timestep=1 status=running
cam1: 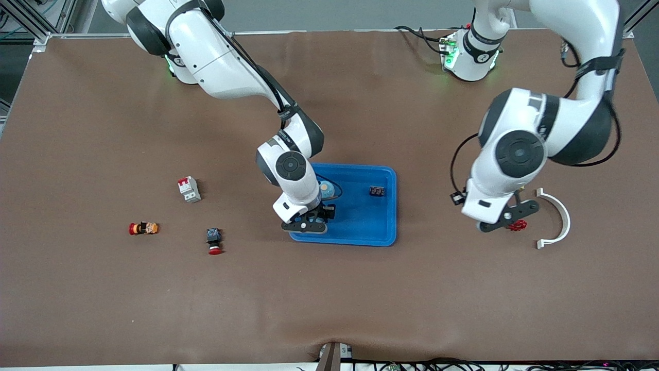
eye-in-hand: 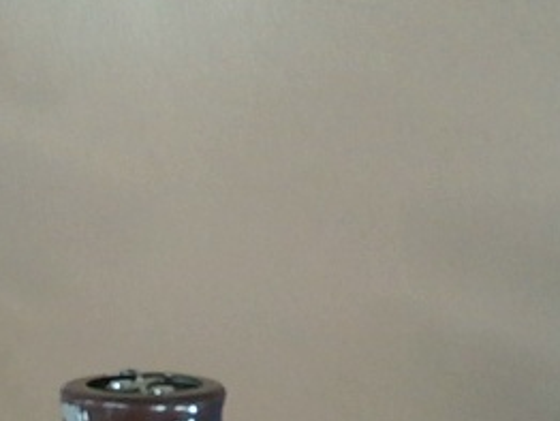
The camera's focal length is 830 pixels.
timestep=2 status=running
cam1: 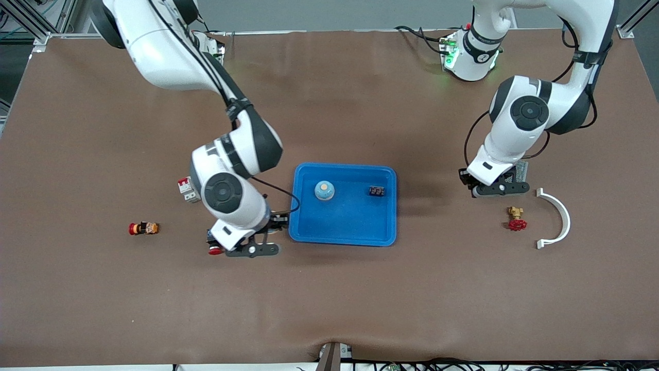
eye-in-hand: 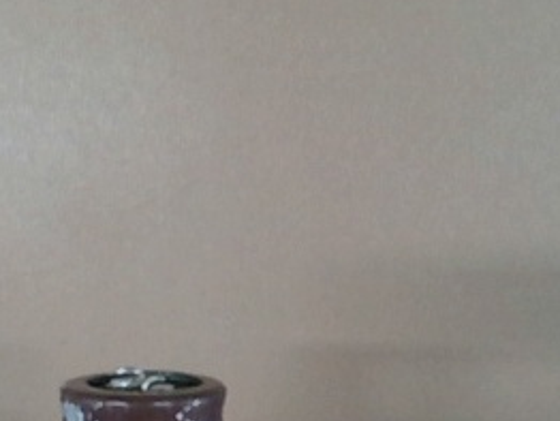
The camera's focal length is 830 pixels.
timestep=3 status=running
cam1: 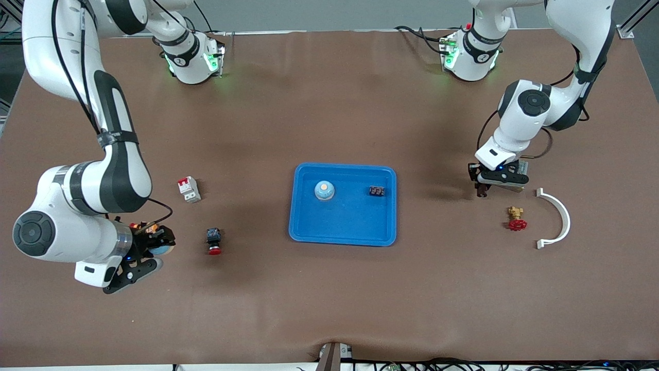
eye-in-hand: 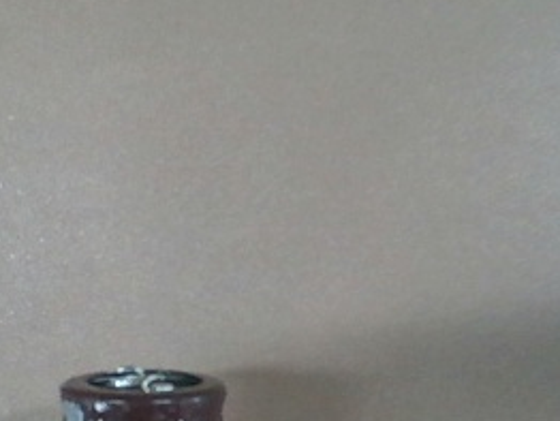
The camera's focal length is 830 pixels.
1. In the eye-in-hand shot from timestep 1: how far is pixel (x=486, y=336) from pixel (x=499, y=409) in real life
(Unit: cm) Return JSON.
{"value_cm": 3.5}
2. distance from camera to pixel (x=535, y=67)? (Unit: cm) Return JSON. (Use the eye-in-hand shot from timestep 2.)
{"value_cm": 28.7}
